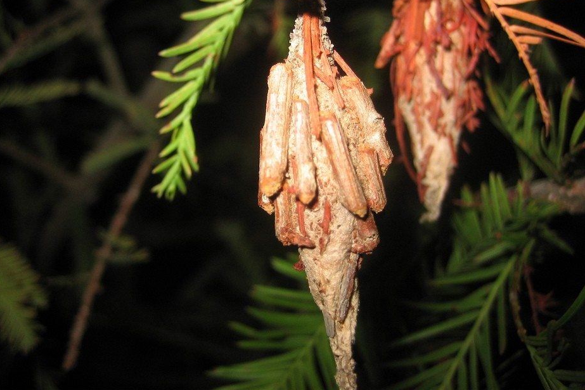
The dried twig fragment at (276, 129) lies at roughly 8 cm from the camera.
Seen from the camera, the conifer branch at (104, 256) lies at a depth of 18 cm.
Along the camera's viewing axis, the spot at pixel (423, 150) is 10 cm out.
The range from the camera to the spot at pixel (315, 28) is 8 cm.
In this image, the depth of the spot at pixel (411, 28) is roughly 10 cm.
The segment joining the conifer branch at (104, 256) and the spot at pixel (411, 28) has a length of 12 cm.
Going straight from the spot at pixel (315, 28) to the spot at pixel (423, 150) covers 3 cm.
